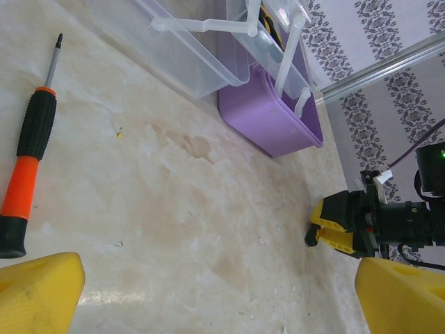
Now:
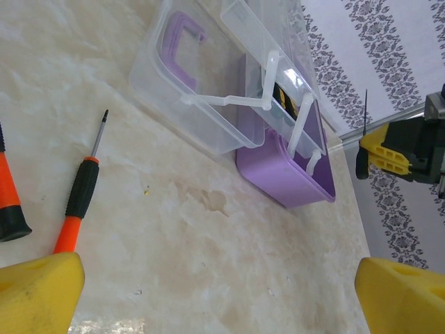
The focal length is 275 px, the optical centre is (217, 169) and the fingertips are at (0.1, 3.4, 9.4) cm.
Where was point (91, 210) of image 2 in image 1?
[52, 151]
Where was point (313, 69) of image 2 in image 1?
out of view
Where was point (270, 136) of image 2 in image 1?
[255, 74]
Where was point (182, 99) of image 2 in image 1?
[154, 23]
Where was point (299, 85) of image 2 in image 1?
[288, 4]
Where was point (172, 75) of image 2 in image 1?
out of view
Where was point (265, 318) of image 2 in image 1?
[258, 266]
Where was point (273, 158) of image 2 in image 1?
[260, 98]
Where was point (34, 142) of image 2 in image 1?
out of view
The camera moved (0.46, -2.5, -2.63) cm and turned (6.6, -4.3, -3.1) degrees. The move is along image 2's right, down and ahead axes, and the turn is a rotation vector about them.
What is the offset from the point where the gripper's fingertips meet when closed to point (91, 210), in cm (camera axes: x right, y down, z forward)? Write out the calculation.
Same point in image 1: (52, 151)
Lens distortion: small
Without the rotation = (52, 151) rotated by (-6.6, 4.3, 3.1) degrees = (80, 175)
Disparity in y = 175 - 210 = -35 px
Pixels from centre = 175 - 169 = 6 px
Depth = (focal length * move down - pixels from centre * move ahead) / disparity = (275 * (-2.5) - 6 * (-2.63)) / (-35) = (-687.5 - (-15.78)) / (-35) = -671.72 / (-35) = 19.2 cm
Right of the camera = (x - centre x) * depth / focal length = (91 - 217) * 19.2 / 275 = -8.8 cm
Down from the camera = (y - centre y) * depth / focal length = (210 - 169) * 19.2 / 275 = 2.9 cm
From the fingertips = (right, down, depth) - fingertips = (-8.8, 2.9, 19.2) - (0.1, 3.4, 9.4) = (-8.9, -0.5, 9.8) cm
Between the fingers? no
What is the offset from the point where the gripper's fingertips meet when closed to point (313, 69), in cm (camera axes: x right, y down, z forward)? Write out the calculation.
Same point in image 1: out of view, so can't triangulate
Depth by eye: about 28.3 cm
Right of the camera = (x - centre x) * depth / focal length = (313 - 217) * 28.3 / 275 = 9.9 cm
Down from the camera = (y - centre y) * depth / focal length = (69 - 169) * 28.3 / 275 = -10.3 cm
From the fingertips = (right, down, depth) - fingertips = (9.9, -10.3, 28.3) - (0.1, 3.4, 9.4) = (9.8, -13.7, 18.9) cm
Between the fingers? no
